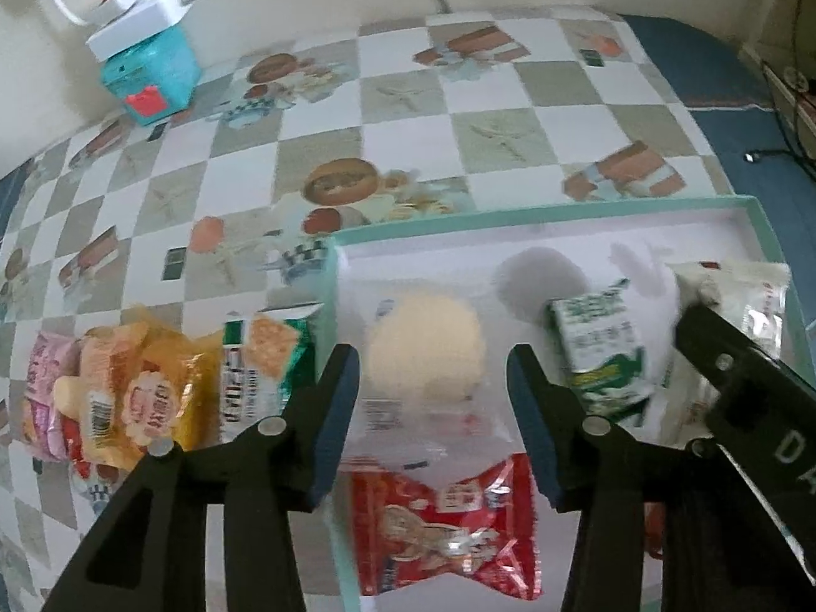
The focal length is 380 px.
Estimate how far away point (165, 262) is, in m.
0.23
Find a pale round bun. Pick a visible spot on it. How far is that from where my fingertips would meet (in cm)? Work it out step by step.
Where the fingertips would meet: pixel (429, 356), depth: about 13.1 cm
Pale round bun: pixel (426, 349), depth: about 15.8 cm
Forward = object depth - fingertip depth = 15.8 - 13.1 = 2.7 cm
Right of the fingertips: about -0.2 cm
Down from the fingertips: about 0.4 cm
Straight-line distance = sqrt(forward^2 + right^2 + down^2) = sqrt(2.7^2 + (-0.2)^2 + 0.4^2) = 2.7 cm
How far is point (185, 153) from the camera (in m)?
0.28
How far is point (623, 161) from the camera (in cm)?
25.0
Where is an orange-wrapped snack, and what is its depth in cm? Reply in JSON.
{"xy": [149, 380], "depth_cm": 15.5}
